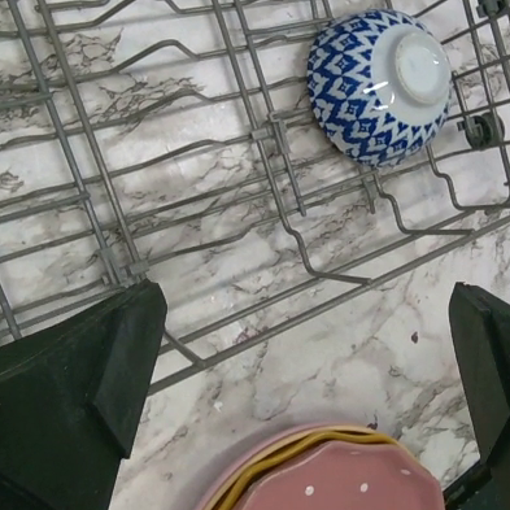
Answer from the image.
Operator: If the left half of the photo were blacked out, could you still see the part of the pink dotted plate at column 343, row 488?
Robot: Yes
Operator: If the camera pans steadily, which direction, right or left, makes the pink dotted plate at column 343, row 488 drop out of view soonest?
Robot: Left
